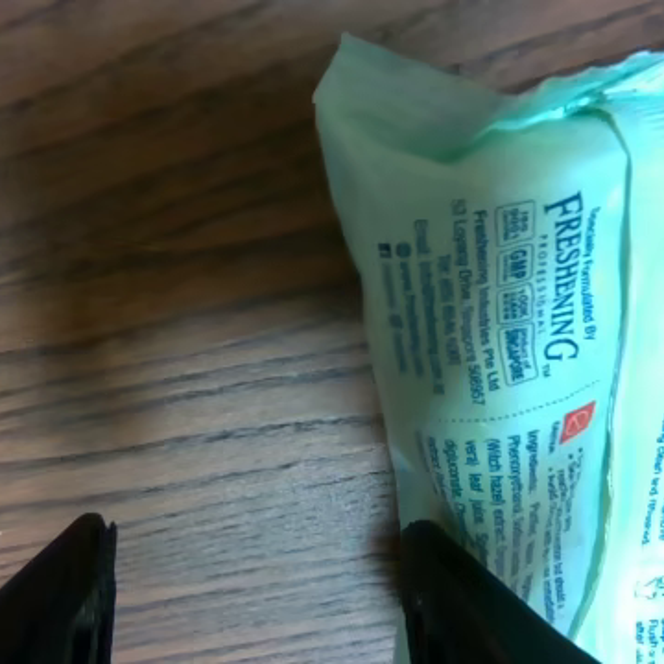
Does reaching the packet @ (604, 222) mean moving the hand left or right?
The side of the gripper that the packet @ (604, 222) is on is the right.
Up or down in my own frame, to aim at the packet @ (604, 222)?
In the wrist camera image, pointing straight at the packet @ (604, 222) requires the gripper to move up.
